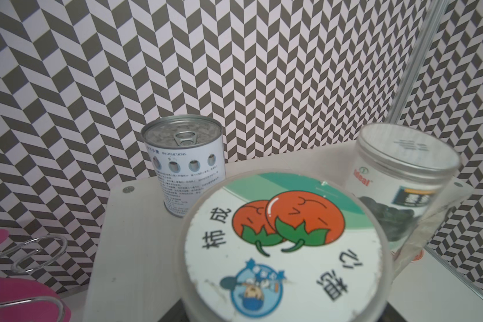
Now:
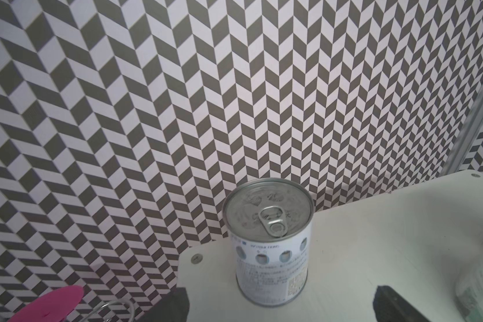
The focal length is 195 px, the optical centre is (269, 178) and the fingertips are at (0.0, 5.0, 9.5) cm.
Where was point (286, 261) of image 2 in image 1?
[195, 171]
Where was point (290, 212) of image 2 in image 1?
[201, 135]
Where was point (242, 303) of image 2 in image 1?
[167, 217]
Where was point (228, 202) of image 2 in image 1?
[149, 129]
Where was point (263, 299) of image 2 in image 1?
[183, 211]
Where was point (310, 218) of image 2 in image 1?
[217, 139]
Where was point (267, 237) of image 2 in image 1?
[176, 146]
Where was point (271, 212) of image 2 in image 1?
[185, 135]
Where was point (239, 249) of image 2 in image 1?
[155, 160]
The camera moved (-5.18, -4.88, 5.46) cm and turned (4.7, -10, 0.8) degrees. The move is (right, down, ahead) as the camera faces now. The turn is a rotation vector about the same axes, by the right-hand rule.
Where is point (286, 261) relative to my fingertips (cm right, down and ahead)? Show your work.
Same point in image 1: (195, 171)
Lens distortion: small, but non-square pixels can throw off triangulation
Depth by eye ≈ 14.8 cm
Right of the camera ≈ 1.2 cm
Down from the camera ≈ 5.9 cm
From the fingertips = (right, down, depth) - fingertips = (1.2, 5.9, 14.8) - (0.0, 5.0, 9.5) = (1.2, 0.9, 5.3) cm
Between the fingers? no
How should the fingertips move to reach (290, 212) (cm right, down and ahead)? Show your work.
Same point in image 1: (201, 135)
Lens distortion: small, but non-square pixels can throw off triangulation
Depth by eye ≈ 15.5 cm
Right of the camera ≈ 1.7 cm
Down from the camera ≈ 2.5 cm
From the fingertips = (right, down, depth) - fingertips = (1.7, 2.5, 15.5) - (0.0, 5.0, 9.5) = (1.7, -2.5, 6.0) cm
Between the fingers? no
